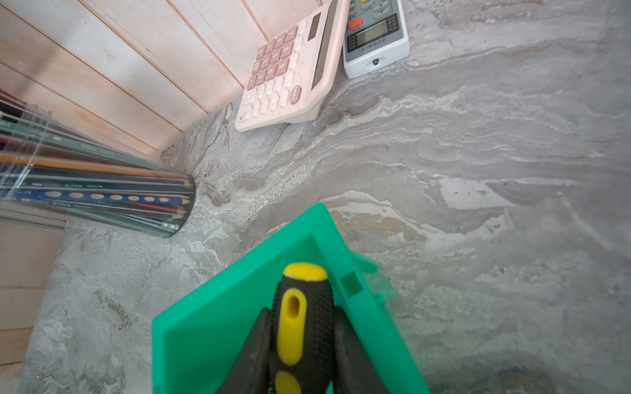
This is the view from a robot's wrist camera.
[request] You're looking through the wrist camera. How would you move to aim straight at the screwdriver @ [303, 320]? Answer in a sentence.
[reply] Slide 1 millimetre left and 17 millimetres up.
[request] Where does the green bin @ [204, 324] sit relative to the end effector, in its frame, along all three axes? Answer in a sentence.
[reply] That's 56 millimetres left, 27 millimetres down and 16 millimetres forward.
